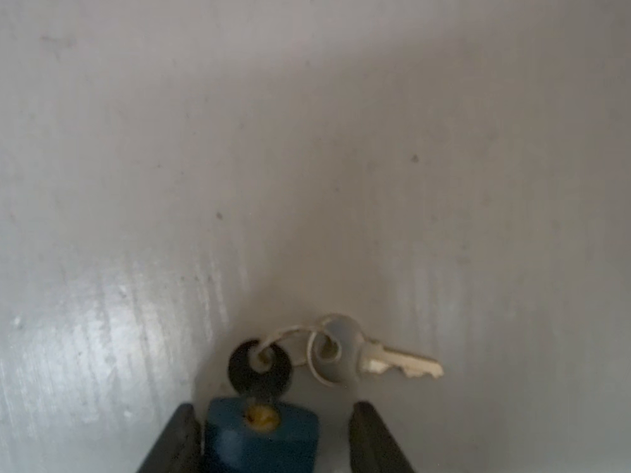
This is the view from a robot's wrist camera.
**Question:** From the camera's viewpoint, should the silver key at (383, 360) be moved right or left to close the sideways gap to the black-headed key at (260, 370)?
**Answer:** Left

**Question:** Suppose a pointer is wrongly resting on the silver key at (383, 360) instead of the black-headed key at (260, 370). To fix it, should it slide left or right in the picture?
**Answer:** Left

